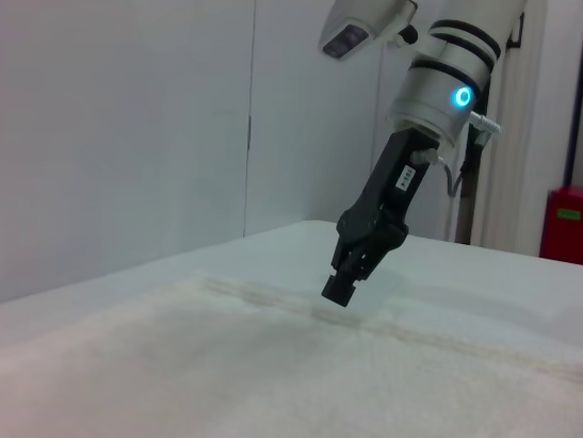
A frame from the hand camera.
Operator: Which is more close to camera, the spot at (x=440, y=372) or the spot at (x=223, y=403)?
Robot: the spot at (x=223, y=403)
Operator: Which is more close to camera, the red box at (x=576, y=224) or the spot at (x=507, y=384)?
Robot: the spot at (x=507, y=384)
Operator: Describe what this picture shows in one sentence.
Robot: A white robot arm with a glowing blue ring light and a black gripper reaches down over an empty white surface, with pale panels behind it and a red object at the right edge.
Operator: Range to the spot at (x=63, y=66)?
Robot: 58.2 cm
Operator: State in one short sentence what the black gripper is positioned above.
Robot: The black gripper is above a white, cloth-like surface.
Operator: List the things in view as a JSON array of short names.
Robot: ["white robot arm", "black gripper", "blue ring light", "cable", "white surface", "pale wall panels", "red box-like object"]
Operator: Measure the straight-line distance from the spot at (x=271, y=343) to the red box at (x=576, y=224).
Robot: 238.5 cm
